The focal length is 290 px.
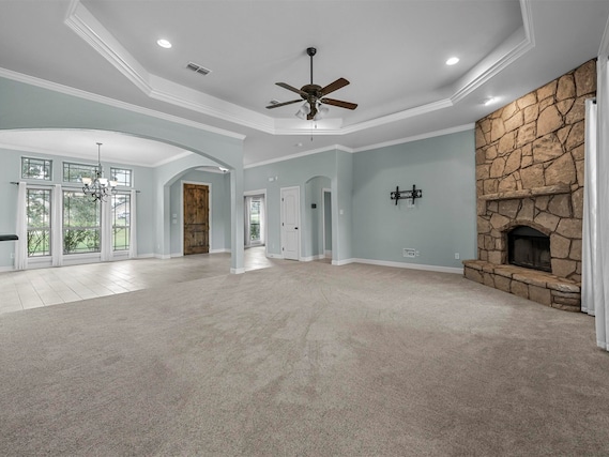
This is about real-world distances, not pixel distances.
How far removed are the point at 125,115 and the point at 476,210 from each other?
20.5 feet

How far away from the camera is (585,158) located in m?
3.17

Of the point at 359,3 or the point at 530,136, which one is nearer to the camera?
the point at 359,3

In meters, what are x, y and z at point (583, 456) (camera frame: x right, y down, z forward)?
(1.30, 1.06, 1.33)

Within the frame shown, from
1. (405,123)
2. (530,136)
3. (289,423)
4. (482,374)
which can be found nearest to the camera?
(289,423)

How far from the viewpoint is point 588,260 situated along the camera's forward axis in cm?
319

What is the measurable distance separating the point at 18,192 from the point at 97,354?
22.8ft

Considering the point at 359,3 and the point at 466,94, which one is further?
the point at 466,94

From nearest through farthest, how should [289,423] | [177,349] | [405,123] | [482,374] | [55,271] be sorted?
[289,423] → [482,374] → [177,349] → [405,123] → [55,271]

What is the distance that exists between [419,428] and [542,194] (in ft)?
12.7

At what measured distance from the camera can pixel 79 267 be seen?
723 cm

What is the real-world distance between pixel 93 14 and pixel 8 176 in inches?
245

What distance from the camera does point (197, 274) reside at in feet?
19.6

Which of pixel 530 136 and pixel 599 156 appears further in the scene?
pixel 530 136

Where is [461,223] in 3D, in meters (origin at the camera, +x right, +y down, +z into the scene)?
(3.12, -0.10, 5.68)

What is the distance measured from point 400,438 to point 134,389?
5.50ft

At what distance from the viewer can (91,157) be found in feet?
26.0

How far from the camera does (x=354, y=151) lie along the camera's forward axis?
740cm

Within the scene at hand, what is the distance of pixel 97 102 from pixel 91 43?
1.33 m

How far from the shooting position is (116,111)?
4.30 metres

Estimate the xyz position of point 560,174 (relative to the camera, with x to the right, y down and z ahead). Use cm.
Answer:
(335, -70, 375)

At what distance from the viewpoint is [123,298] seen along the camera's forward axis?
417 cm

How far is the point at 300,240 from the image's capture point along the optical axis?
7758 millimetres
